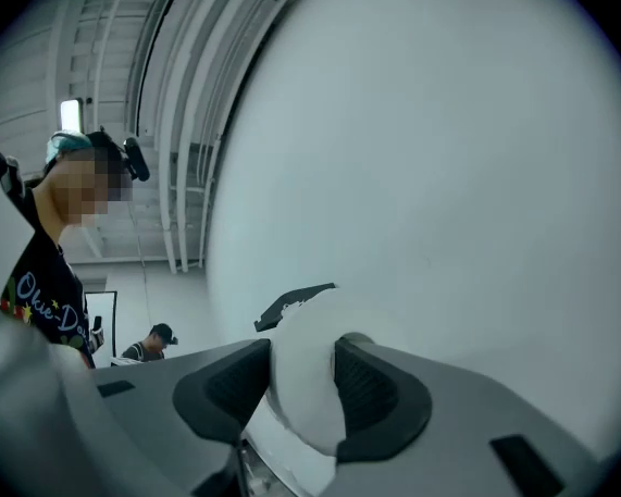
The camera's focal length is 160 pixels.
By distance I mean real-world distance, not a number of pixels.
### Judging from the image, how far is point (173, 260) from point (199, 198)? No need to be exact. Use a full sentence.
The direct distance between point (173, 260) and point (199, 198) works out to 1.0 m.

### What's the length of the vector from point (179, 266) to point (375, 126)? No need to be exact. Tell me briefly.
The distance separating point (179, 266) and point (375, 126) is roughly 2.9 m.

### I'm checking: point (179, 266) further than 3.3 m from the camera?
No.

### Looking at this photo, what's the depth of point (375, 126)? No need to be exact. Use a full sentence.
In this image, the depth of point (375, 126) is roughly 0.2 m.

### What's the distance from my viewpoint to point (199, 198)? No need to be exact. Tell me briefly.
Point (199, 198) lies at roughly 1.7 m from the camera.

### Estimate how far from the lens point (208, 182) is. No need to be exact. Tell me briefly.
Point (208, 182) appears at a camera distance of 1.4 m.

